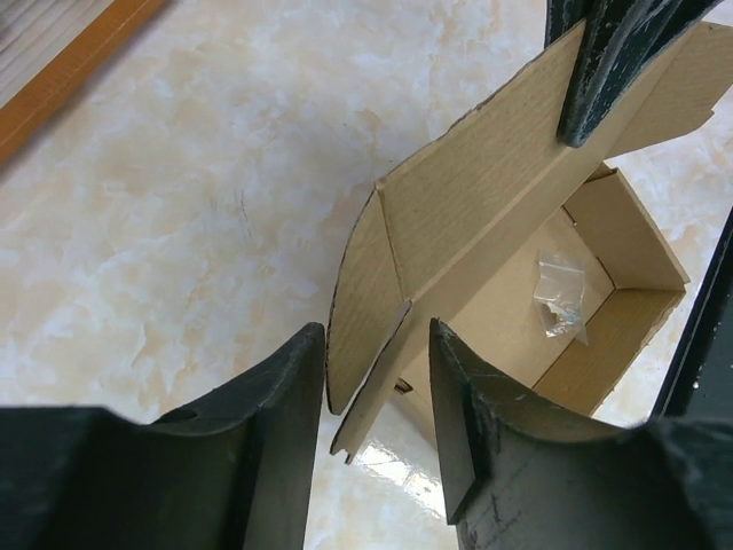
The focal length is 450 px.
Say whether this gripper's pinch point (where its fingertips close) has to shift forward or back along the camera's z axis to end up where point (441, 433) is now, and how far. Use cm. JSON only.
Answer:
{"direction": "back", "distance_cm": 3.2}

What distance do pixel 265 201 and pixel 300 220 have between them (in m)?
0.028

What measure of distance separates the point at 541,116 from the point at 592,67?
0.016 m

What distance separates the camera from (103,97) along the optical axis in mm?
306

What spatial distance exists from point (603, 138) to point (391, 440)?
0.204 m

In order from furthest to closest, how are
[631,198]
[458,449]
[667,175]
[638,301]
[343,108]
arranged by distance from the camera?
[667,175], [343,108], [638,301], [631,198], [458,449]

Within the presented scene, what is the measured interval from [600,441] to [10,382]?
320 mm

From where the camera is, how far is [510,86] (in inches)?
3.90

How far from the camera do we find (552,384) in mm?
285

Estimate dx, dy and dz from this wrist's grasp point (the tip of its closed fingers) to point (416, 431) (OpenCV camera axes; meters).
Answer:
(0.027, 0.079, 0.131)

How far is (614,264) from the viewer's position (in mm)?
308

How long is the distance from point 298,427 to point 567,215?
0.276 meters

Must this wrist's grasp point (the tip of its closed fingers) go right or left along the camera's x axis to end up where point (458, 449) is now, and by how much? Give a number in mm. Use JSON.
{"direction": "right", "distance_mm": 17}

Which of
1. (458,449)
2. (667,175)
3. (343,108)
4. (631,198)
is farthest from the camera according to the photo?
(667,175)

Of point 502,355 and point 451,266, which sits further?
point 502,355

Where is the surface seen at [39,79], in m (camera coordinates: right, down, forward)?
(-0.209, -0.123, 0.277)

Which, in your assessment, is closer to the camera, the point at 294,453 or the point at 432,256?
the point at 294,453

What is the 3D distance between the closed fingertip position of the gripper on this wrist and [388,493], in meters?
0.166

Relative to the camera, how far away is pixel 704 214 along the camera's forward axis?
1.149 ft

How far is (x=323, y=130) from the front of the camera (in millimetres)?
323

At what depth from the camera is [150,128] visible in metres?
0.305

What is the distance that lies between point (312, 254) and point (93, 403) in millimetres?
157

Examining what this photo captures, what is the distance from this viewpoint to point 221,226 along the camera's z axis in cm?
29.6

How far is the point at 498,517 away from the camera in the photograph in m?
0.068

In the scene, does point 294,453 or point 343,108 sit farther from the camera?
point 343,108

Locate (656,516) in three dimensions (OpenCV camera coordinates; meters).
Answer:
(0.021, 0.018, 0.033)

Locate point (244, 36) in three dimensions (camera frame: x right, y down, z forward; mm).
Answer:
(-96, -180, 333)
